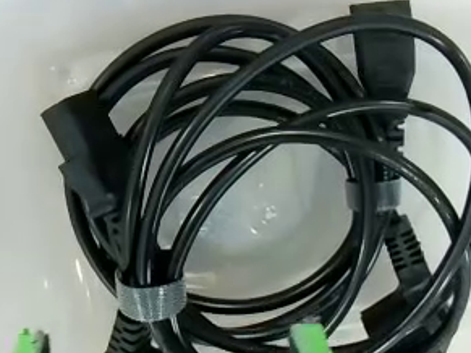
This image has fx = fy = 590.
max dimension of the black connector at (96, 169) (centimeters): 4.1
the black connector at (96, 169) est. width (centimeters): 2.4
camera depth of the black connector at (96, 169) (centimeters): 19.4
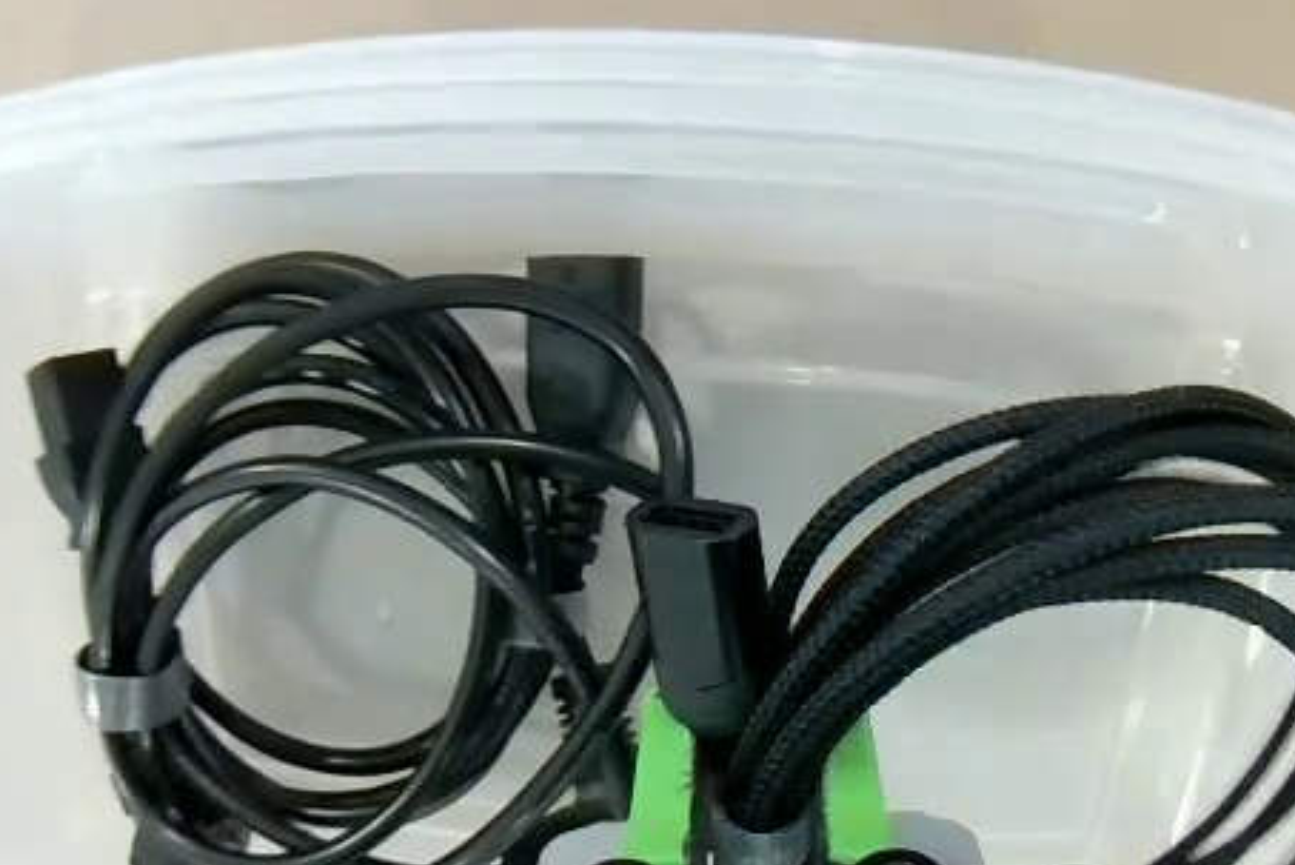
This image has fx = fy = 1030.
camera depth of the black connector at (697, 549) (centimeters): 12.4
